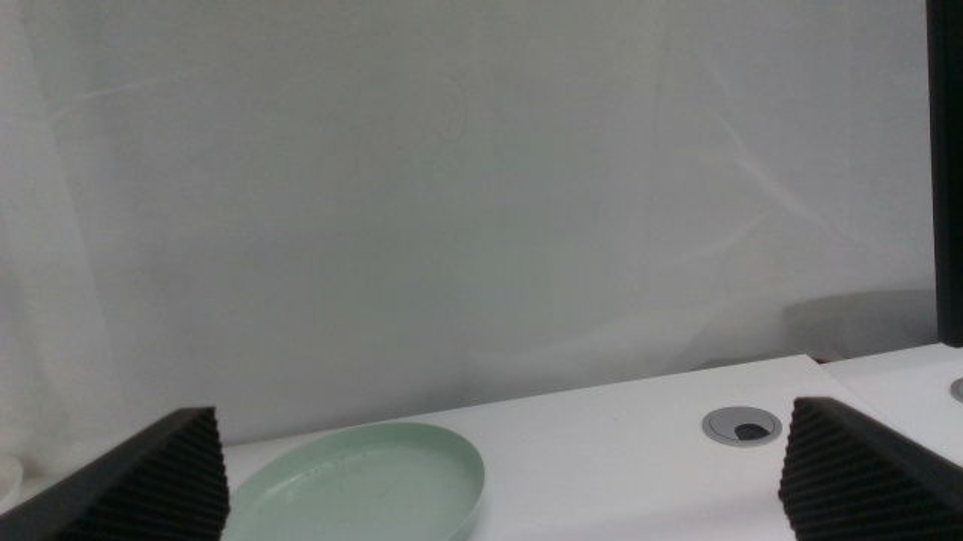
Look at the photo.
How far must the arm move sideways so the gripper is aligned with the round grommet at 741,426? A rough figure will do. -> 19cm to the right
From where this photo was taken, how far away is the round grommet at 741,426? A rough figure will do. -> 51cm
